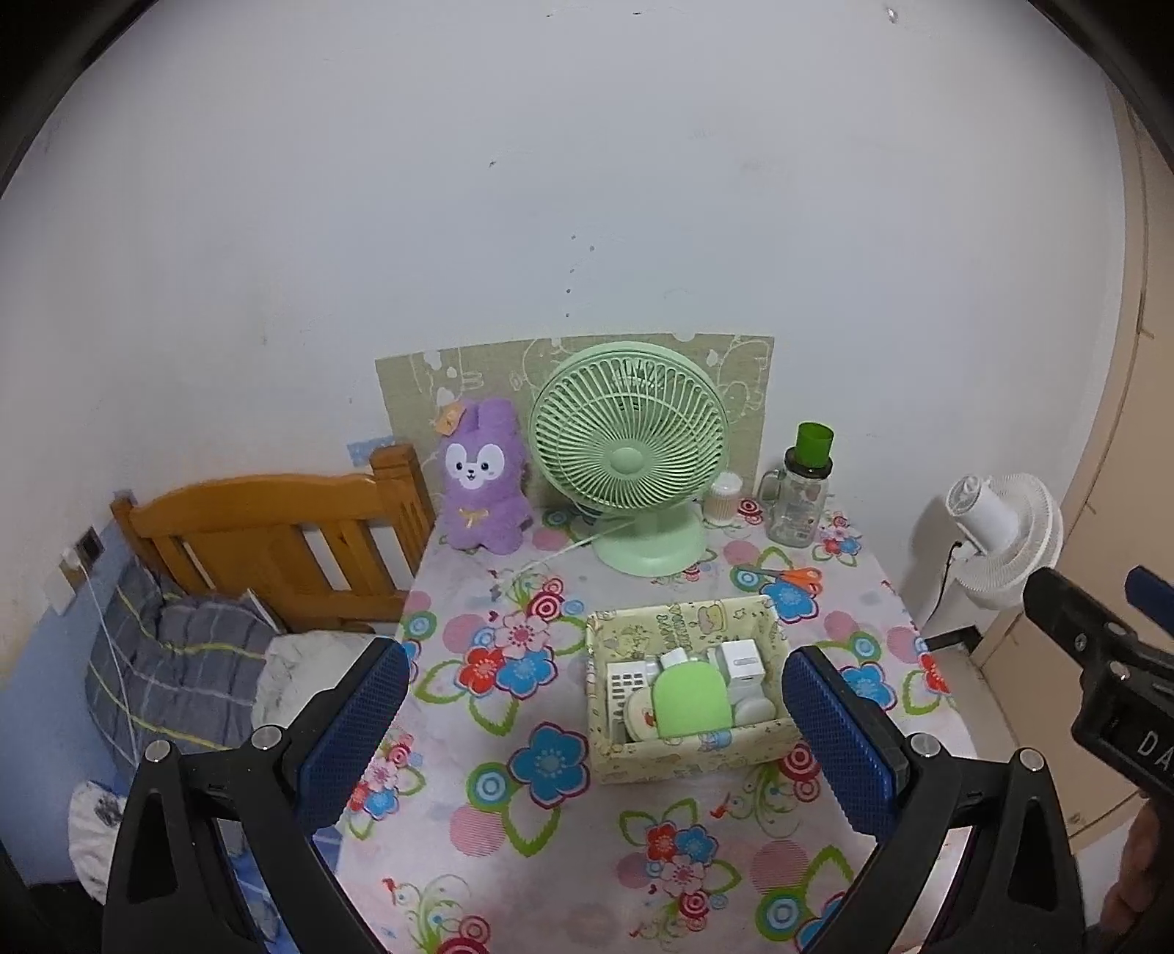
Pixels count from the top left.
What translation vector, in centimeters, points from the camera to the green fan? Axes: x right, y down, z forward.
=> (3.7, -8.5, 43.6)
